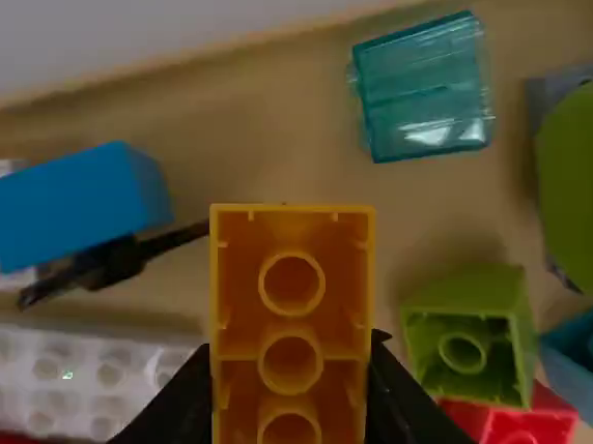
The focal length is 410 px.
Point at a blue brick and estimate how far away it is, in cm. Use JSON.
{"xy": [72, 204], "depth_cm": 9.0}
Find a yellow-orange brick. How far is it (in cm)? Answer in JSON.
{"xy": [291, 317], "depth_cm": 8.6}
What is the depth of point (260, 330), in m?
0.09
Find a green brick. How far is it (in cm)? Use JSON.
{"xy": [472, 336], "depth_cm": 11.4}
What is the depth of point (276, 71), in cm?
11.7
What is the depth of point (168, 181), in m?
0.12
